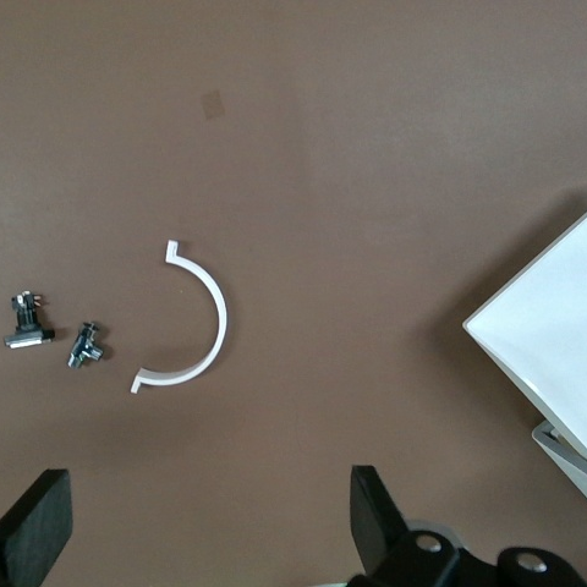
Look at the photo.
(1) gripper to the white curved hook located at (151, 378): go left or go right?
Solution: Left, no doubt.
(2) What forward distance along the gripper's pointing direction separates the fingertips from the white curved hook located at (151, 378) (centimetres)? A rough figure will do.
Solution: Roughly 43 centimetres.
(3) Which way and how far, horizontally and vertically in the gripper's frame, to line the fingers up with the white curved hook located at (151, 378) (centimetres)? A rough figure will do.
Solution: It's 11 centimetres to the left and 8 centimetres down in the gripper's frame.
